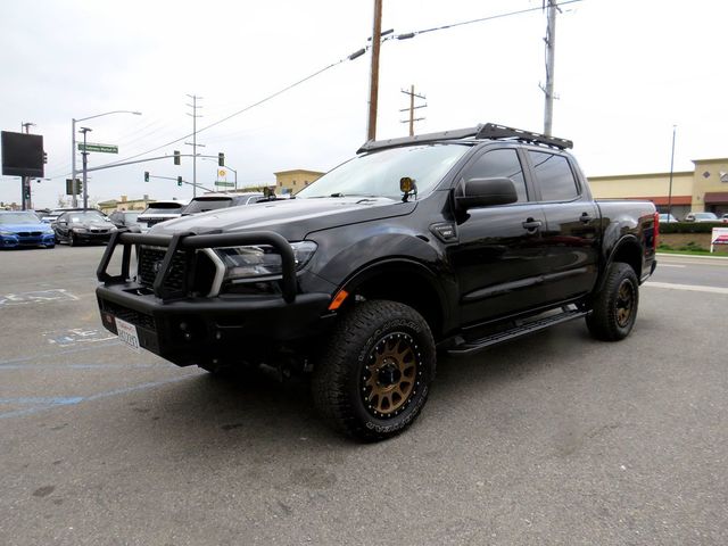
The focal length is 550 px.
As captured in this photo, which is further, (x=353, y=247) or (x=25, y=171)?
(x=25, y=171)

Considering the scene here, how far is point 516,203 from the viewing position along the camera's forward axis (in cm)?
413

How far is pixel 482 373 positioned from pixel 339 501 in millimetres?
2149

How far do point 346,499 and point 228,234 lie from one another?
4.50 ft

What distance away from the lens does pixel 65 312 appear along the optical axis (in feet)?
23.4

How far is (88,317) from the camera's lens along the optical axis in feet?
22.3

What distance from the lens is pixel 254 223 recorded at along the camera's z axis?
116 inches

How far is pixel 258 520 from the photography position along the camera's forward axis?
236cm

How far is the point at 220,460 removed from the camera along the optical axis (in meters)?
2.91

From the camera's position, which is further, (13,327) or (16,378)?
(13,327)

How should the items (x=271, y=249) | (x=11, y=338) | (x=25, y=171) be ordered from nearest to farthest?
1. (x=271, y=249)
2. (x=11, y=338)
3. (x=25, y=171)

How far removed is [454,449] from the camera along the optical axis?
300cm

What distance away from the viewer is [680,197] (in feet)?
184

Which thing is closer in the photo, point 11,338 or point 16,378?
point 16,378

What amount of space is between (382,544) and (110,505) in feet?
4.12

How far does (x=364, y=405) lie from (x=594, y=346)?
3.07 meters

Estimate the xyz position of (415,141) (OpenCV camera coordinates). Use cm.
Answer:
(43, -108, 450)

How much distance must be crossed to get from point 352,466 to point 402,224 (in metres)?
1.39

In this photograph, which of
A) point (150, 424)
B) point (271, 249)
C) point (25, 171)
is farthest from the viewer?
point (25, 171)

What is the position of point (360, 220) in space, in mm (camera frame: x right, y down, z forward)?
(-22, -299, 3076)

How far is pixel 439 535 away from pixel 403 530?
0.50 ft

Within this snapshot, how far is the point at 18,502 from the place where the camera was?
98.8 inches

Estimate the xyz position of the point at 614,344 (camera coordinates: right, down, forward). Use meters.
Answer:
(2.41, 0.68, 5.23)
